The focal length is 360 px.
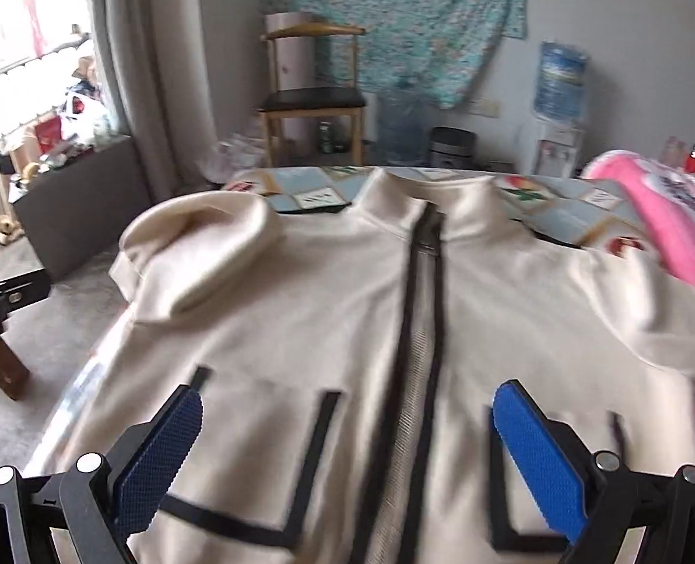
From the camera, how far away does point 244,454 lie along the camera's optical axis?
207 mm

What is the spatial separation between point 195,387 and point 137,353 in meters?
0.069

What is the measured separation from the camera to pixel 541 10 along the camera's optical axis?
1.235 metres

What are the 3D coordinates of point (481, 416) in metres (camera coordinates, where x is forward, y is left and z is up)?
(0.233, -0.097, -0.097)

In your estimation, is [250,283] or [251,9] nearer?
[250,283]

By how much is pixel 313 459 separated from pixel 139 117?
1.591 m

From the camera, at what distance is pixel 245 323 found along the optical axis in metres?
0.300

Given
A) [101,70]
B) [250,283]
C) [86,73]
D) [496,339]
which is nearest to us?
[496,339]

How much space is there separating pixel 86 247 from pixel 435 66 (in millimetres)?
1908

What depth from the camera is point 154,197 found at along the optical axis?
1458 mm

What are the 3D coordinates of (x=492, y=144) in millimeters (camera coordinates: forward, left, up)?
(1827, -831, 790)

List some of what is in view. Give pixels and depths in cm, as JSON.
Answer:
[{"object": "cream zip-up jacket", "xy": [407, 345], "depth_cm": 28.3}]

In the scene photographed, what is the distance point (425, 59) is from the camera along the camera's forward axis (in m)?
1.613

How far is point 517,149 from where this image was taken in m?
1.783

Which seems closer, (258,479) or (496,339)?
(258,479)

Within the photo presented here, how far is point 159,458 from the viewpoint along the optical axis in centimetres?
7.3

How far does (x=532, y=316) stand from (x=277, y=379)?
0.234 metres

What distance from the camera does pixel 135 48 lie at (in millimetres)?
1093
